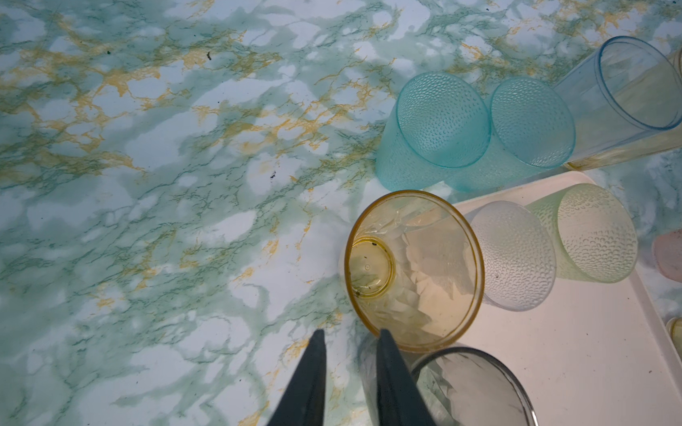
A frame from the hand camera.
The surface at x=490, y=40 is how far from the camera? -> Its depth is about 369 millimeters.
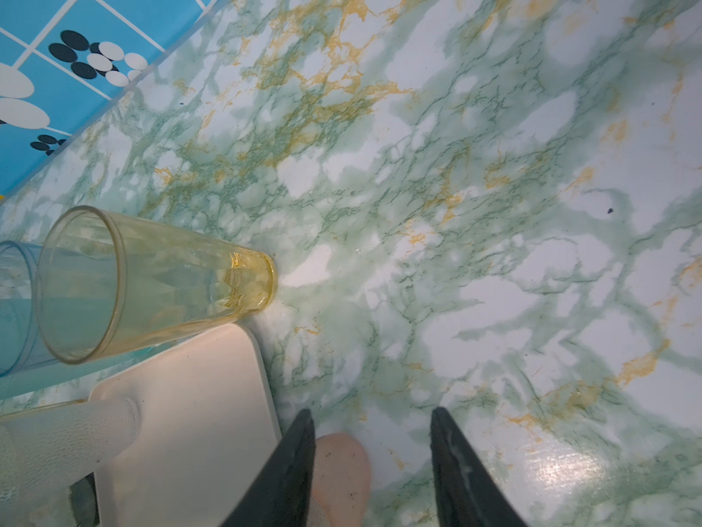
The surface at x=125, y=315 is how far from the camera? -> Its depth is about 167 millimeters.
